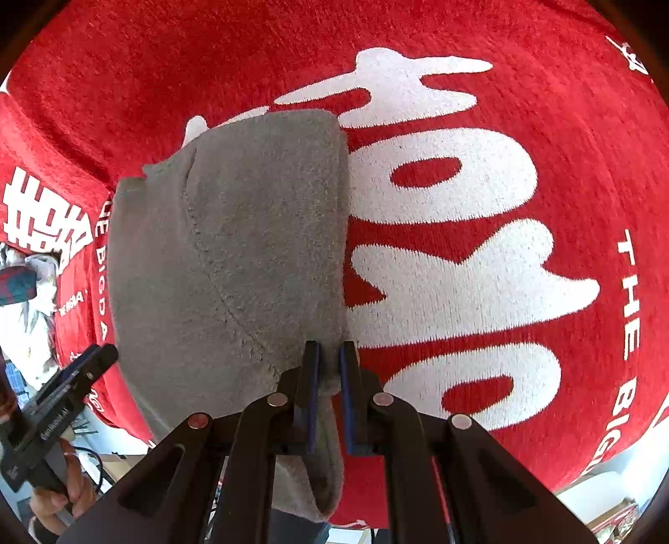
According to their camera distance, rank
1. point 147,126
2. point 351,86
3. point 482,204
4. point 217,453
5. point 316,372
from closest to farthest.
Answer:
point 217,453 < point 316,372 < point 482,204 < point 351,86 < point 147,126

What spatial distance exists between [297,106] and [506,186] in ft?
0.533

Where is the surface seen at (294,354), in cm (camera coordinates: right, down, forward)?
(-1.6, 3.4, 12.0)

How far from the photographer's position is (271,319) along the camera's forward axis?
4.87 inches

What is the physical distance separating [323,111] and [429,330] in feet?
0.454

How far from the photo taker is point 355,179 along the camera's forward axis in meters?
0.147

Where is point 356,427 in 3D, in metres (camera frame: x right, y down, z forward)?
(0.009, 0.044, 0.070)

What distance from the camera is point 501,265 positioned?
118 millimetres

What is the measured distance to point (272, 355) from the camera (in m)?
0.121

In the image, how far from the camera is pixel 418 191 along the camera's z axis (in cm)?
13.5

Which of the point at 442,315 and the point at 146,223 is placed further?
the point at 146,223

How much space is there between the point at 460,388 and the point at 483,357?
0.071ft

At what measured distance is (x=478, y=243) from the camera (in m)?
0.123

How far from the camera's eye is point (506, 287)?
0.382ft

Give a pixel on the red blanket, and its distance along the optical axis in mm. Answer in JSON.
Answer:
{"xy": [460, 209], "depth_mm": 126}

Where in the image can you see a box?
(615, 511)

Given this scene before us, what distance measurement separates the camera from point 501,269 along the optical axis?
0.118 m

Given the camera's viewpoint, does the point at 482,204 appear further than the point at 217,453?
Yes

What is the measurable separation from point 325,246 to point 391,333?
0.199 ft
